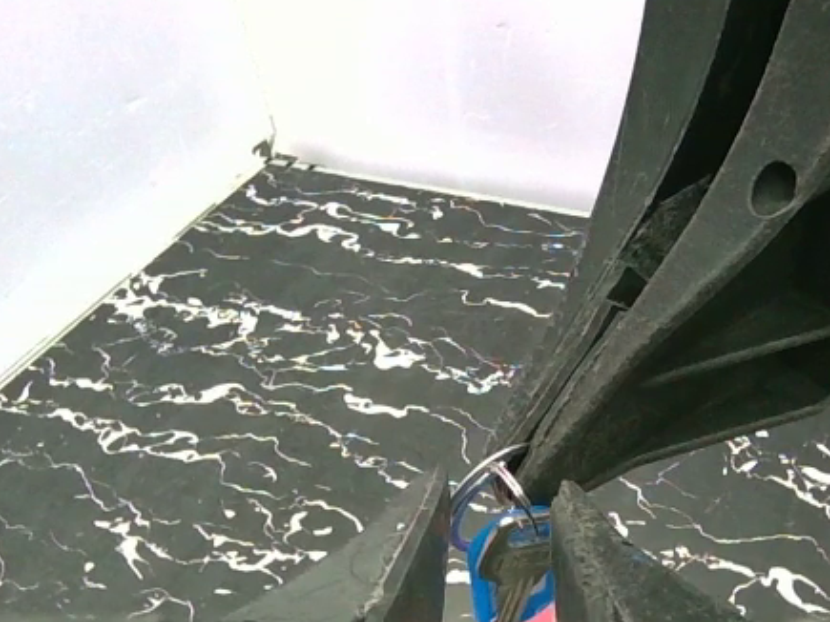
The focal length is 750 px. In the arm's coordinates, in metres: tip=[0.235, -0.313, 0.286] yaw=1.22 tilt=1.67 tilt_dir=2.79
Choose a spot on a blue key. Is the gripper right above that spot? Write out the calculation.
Blue key: at (487, 561)
Going straight down, the gripper lands at: (500, 554)
Offset right in the image ~ -0.003 m
Offset up in the image ~ 0.000 m
Image right, in the arm's axes = (cos(yaw), sin(yaw)) = (cos(1.22), sin(1.22)) = (0.344, 0.939)
Image up, in the arm's axes = (-sin(yaw), cos(yaw)) = (-0.939, 0.344)
Move = offset right * image right + offset up * image up = -0.003 * (0.344, 0.939) + 0.000 * (-0.939, 0.344) = (-0.001, -0.003) m
Target = tip + move = (0.235, -0.313) + (-0.001, -0.003) = (0.234, -0.316) m
Length of the move = sqrt((-0.001)**2 + (-0.003)**2) = 0.003 m
Lined up (within 0.02 m)? 0.003 < 0.02, so yes
